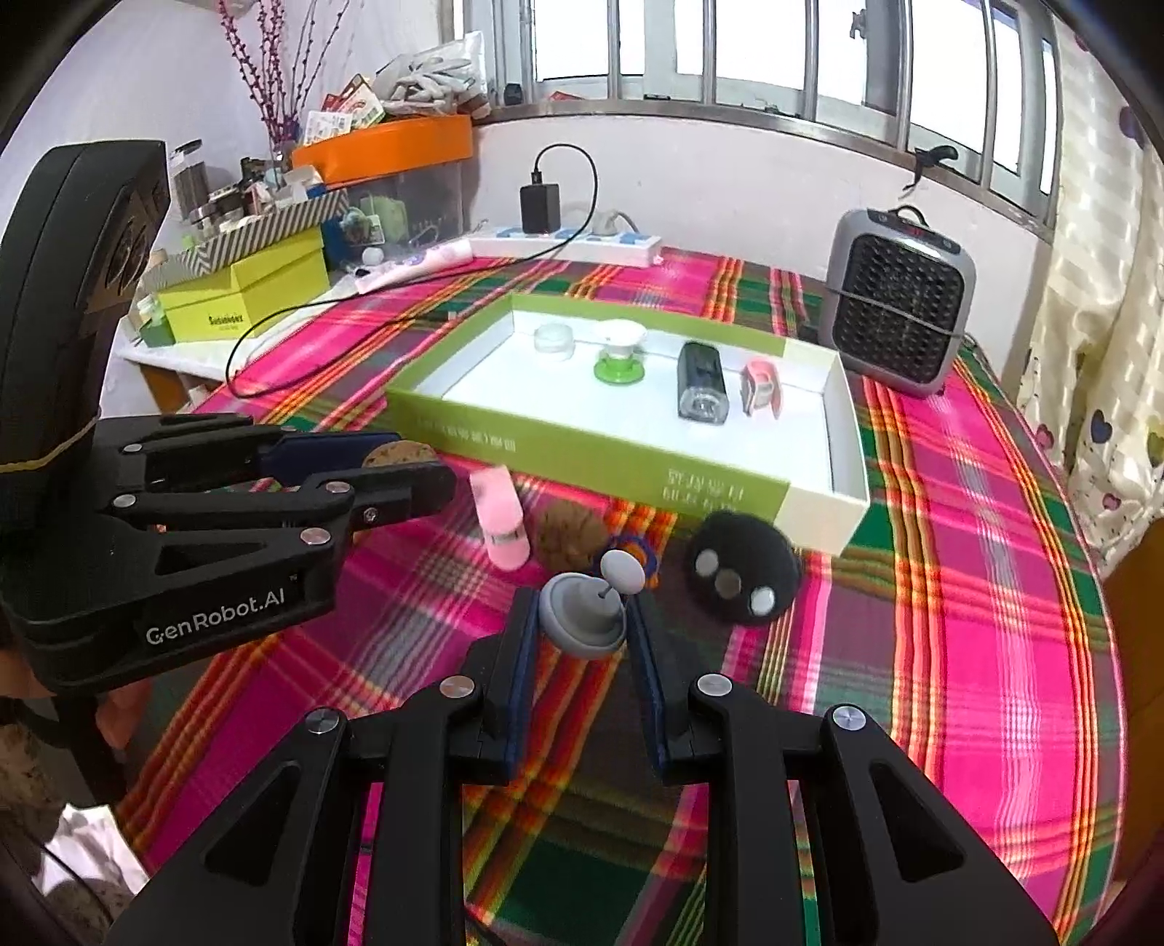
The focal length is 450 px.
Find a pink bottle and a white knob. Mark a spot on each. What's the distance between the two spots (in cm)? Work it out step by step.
Pink bottle: at (501, 519), depth: about 17.1 cm
White knob: at (582, 615), depth: about 11.0 cm
Offset in the image plane: about 3.7 cm
Depth offset = 17.1 - 11.0 = 6.1 cm
Distance = sqrt(offset in the image plane^2 + depth offset^2) = sqrt(3.7^2 + 6.1^2) = 7.1 cm
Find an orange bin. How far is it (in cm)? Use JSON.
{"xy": [385, 148], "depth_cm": 42.0}
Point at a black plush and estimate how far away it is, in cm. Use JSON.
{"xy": [741, 568], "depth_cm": 15.6}
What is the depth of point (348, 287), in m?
0.478
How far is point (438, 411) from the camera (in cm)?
21.1
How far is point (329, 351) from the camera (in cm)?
34.1
